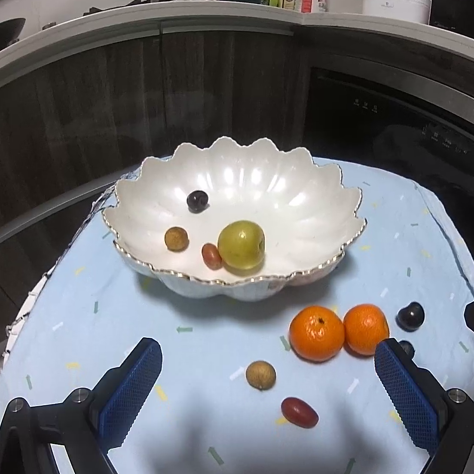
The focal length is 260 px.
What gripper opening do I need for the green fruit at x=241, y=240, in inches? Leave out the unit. 1.8
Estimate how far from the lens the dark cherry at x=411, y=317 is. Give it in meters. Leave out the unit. 0.222
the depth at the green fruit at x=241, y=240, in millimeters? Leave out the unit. 241
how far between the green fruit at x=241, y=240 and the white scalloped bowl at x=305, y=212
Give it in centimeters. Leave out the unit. 13.1
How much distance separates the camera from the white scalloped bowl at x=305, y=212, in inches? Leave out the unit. 13.3
